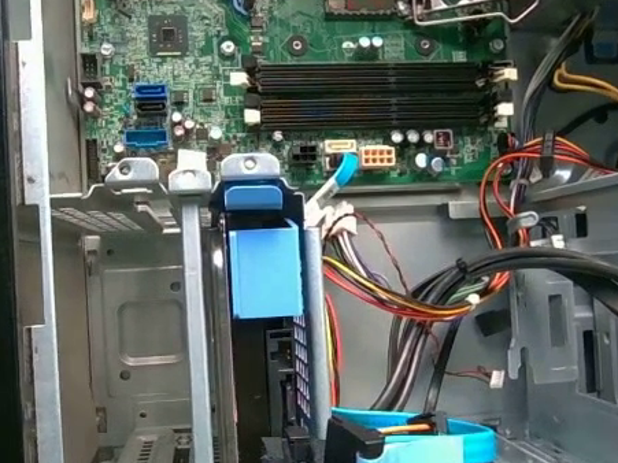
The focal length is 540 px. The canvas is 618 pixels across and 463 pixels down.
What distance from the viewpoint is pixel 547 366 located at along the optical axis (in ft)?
0.925

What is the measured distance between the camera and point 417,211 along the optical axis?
334 millimetres

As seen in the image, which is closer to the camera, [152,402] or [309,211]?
[309,211]

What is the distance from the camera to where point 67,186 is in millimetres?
257

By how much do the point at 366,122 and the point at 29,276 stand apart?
21.8cm

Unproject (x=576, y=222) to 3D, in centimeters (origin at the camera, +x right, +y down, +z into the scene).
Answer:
(13.4, -0.4, 28.6)

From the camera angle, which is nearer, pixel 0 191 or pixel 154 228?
pixel 0 191

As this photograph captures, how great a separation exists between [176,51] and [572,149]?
8.63 inches

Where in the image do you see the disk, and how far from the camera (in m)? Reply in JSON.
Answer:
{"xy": [269, 273], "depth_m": 0.160}

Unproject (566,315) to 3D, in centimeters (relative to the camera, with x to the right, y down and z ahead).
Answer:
(13.0, 4.3, 28.4)

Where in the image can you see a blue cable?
(413, 448)

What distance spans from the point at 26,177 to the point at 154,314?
176 mm

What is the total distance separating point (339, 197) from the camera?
0.324m

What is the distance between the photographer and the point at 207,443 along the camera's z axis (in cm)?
15.7

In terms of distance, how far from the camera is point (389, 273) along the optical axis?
32.9cm

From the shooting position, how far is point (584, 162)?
0.295 metres

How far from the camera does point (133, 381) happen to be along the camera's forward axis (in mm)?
298

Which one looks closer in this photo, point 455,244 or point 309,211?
point 309,211

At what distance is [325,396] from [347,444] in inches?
1.38
